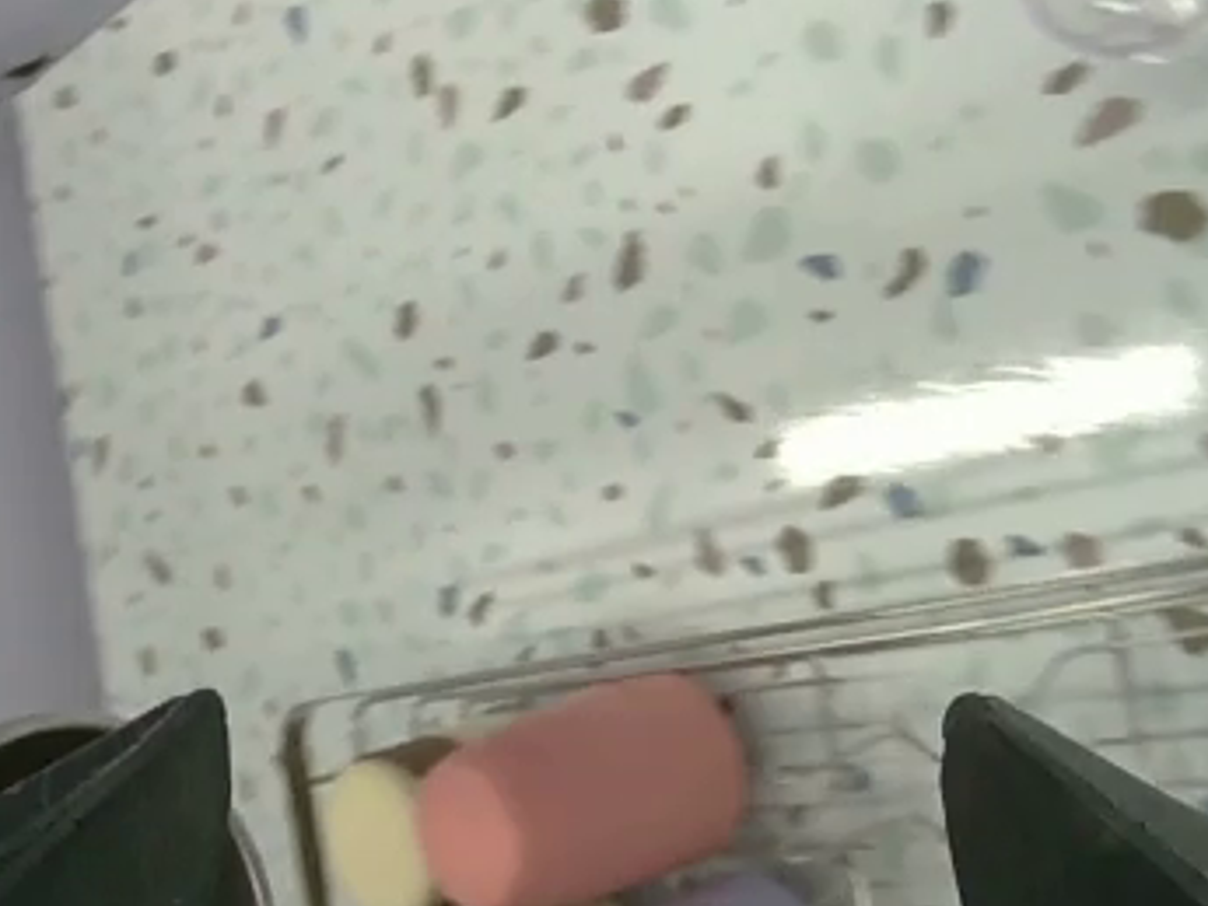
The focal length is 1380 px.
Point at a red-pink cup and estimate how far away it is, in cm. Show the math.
Location: (611, 788)
Edge pixels: (429, 857), (736, 738)
Apparent size = sqrt((736 - 429)^2 + (857 - 738)^2) = 329 px
True size ≈ 12.1 cm
Depth = focal length * true size / apparent size = 1380 * 12.1 / 329 = 50.8 cm
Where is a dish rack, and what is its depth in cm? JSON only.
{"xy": [1202, 666], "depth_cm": 42.6}
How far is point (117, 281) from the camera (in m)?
0.83
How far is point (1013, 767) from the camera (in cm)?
12.4
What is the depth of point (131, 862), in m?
0.12
